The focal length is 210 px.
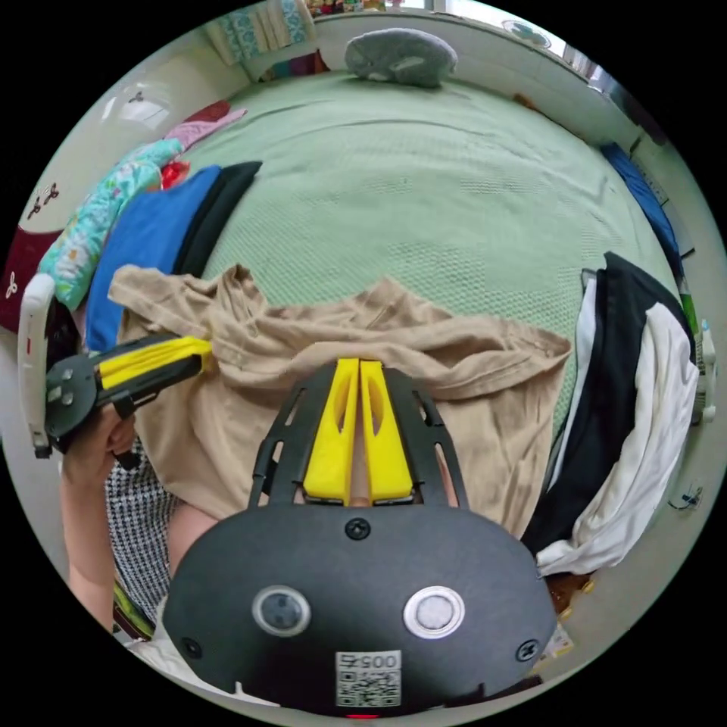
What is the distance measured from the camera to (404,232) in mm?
234

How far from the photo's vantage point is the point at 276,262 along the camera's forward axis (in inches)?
9.62

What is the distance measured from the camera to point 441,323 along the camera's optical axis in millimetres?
209

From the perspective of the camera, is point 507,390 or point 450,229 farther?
point 450,229

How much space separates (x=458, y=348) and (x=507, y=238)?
0.618 ft

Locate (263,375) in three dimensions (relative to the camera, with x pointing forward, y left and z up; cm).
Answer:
(21.0, 10.8, -0.8)

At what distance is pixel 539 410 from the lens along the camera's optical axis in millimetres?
182

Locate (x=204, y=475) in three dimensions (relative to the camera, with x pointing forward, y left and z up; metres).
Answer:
(0.220, 0.225, -0.151)

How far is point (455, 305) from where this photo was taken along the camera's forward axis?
21.9 cm

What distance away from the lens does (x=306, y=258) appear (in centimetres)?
24.1

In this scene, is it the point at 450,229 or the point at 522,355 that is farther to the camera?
the point at 450,229

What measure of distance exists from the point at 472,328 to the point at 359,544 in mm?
211

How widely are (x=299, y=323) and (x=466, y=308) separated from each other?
0.184m

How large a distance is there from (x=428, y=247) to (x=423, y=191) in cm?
10.8

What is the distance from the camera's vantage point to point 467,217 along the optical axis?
0.749ft

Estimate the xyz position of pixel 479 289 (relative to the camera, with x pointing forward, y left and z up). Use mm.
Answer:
(217, -134, 91)

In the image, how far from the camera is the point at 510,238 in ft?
0.718

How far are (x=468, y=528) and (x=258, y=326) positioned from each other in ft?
0.795

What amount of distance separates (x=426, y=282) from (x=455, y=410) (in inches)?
5.69

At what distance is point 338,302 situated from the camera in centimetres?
23.1
